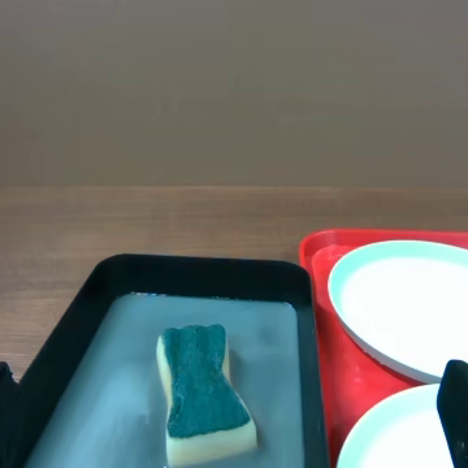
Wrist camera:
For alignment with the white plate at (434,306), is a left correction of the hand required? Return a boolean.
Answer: false
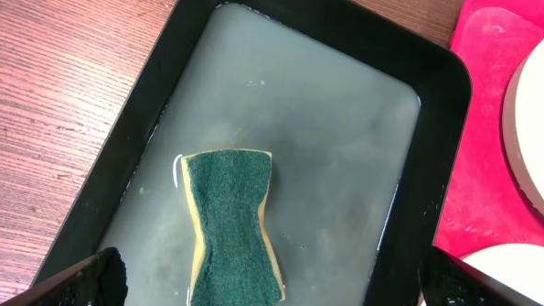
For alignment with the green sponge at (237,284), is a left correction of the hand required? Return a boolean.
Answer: true
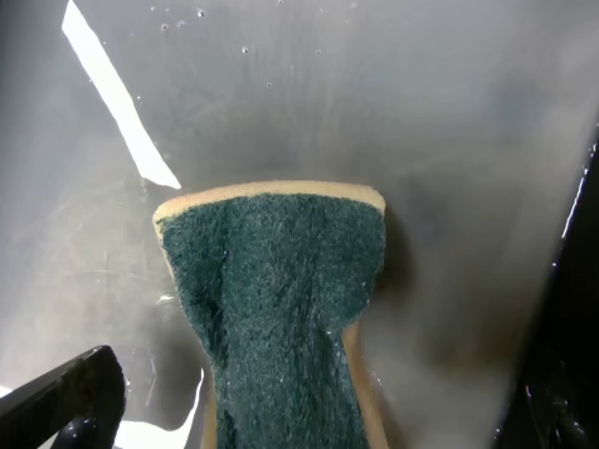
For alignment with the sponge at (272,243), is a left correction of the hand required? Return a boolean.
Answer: true
